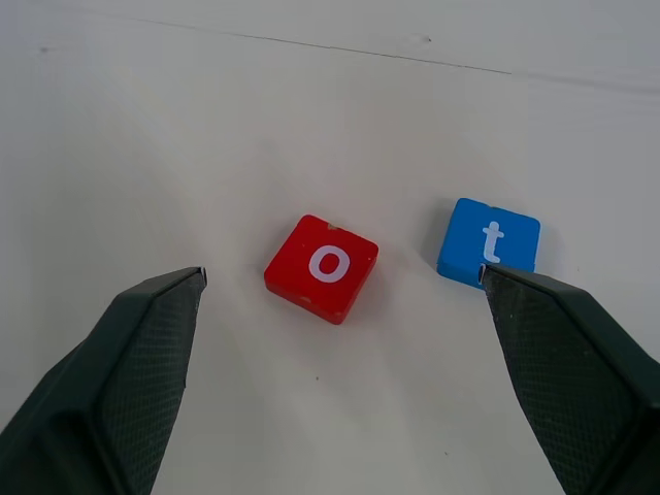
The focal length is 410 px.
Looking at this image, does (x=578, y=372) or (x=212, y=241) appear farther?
(x=212, y=241)

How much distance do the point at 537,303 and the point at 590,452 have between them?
2.6 cm

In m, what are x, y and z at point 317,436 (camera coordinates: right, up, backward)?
(-0.002, -0.063, -0.135)

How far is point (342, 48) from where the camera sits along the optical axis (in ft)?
0.790

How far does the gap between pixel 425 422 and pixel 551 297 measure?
0.253 ft

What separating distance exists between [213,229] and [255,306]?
0.137ft

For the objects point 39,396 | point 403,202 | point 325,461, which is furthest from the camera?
point 403,202

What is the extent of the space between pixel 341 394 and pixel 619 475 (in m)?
0.092

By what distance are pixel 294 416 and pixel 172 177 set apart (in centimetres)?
12.4

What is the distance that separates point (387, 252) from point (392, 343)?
0.039m

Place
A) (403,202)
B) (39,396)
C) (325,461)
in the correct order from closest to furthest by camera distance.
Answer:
(39,396)
(325,461)
(403,202)

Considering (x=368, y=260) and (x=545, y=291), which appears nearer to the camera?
(x=545, y=291)

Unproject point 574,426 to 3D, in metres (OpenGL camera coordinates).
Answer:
(0.042, -0.030, -0.067)

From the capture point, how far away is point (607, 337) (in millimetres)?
65

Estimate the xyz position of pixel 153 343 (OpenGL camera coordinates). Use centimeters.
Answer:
(-3.0, -1.7, -7.1)

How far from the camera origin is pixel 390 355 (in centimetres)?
14.8

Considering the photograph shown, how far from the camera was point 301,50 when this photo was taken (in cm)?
24.2

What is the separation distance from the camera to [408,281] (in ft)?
0.537

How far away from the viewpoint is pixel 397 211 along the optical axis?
0.178 metres

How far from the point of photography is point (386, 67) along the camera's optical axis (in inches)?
9.12

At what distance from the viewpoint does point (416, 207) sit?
179 mm

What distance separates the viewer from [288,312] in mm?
160
